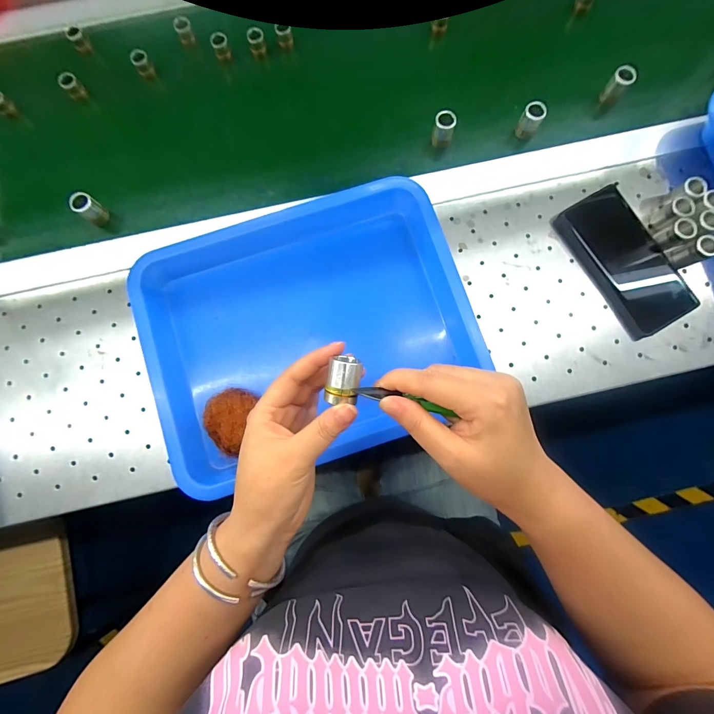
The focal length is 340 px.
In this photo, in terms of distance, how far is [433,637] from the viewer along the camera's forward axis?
0.214 meters

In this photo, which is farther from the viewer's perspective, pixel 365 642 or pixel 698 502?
pixel 698 502

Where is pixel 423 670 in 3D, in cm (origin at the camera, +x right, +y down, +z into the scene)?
(3.9, 18.2, 19.9)

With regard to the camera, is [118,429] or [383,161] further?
[383,161]

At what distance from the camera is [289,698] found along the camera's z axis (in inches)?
7.16

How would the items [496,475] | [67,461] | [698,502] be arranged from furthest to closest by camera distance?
1. [698,502]
2. [67,461]
3. [496,475]

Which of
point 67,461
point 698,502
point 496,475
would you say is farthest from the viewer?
point 698,502

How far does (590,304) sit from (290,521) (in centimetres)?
37.5

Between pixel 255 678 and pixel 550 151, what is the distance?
1.860 ft

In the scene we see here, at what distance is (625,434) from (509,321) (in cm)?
88.9

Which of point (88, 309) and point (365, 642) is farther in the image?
point (88, 309)

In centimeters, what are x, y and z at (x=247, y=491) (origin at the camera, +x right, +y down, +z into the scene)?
(-7.1, 8.6, 22.0)

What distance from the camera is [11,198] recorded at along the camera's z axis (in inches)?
15.77

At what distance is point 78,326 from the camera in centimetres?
37.4

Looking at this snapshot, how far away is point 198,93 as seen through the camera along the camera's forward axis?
43.0 cm

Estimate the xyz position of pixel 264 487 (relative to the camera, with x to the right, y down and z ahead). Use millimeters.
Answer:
(-58, 81, 214)

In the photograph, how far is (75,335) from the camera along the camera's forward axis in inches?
14.64

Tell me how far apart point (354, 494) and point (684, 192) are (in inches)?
22.27

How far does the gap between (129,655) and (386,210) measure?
0.439m

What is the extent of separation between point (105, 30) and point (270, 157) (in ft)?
0.894

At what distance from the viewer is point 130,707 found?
0.728 feet

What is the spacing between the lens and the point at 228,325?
0.394m

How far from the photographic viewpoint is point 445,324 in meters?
0.368
